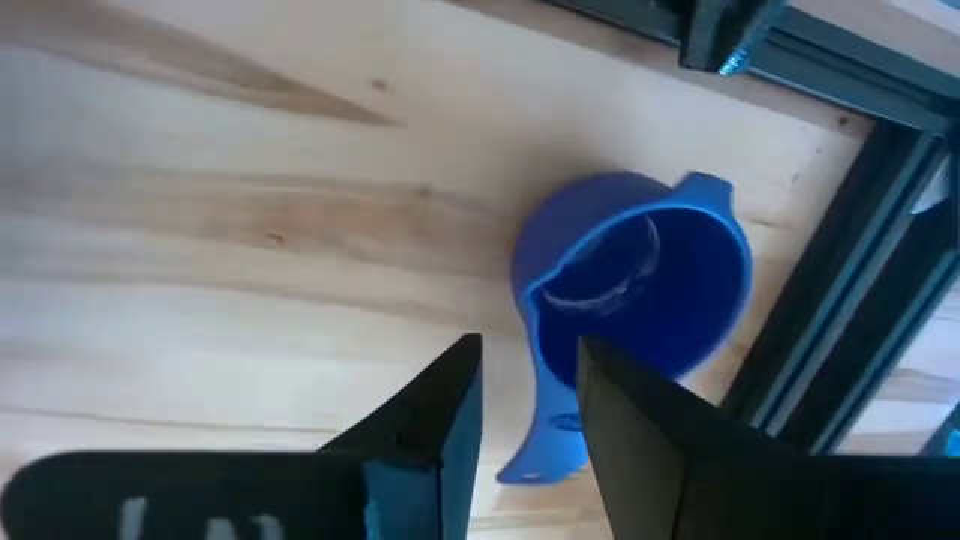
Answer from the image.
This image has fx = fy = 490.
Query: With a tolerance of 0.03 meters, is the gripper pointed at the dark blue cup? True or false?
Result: false
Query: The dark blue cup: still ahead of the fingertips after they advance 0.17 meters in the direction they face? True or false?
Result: false
